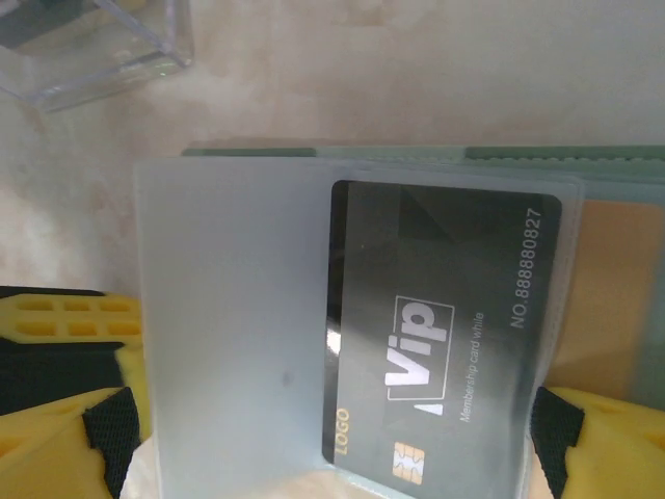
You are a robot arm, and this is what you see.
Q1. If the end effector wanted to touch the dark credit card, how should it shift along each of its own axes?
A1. Right by 2.3 centimetres, up by 2.8 centimetres, forward by 1.2 centimetres

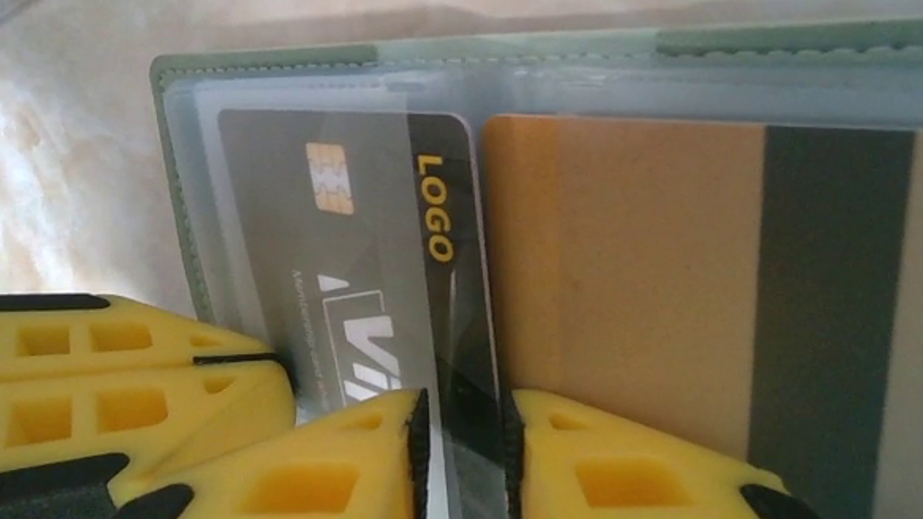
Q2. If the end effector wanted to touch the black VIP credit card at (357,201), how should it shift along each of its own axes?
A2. Left by 1.6 centimetres, up by 3.0 centimetres, forward by 1.4 centimetres

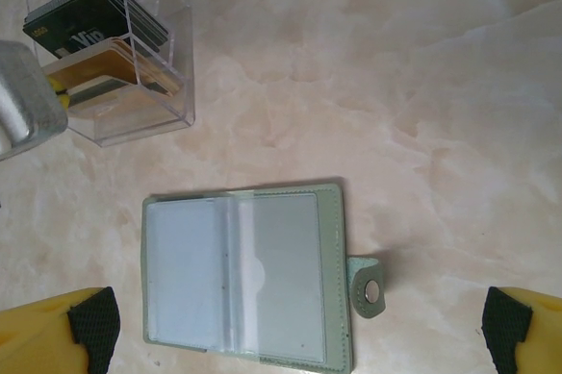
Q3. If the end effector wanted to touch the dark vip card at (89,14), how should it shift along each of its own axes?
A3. Left by 13.8 centimetres, up by 5.3 centimetres, forward by 19.6 centimetres

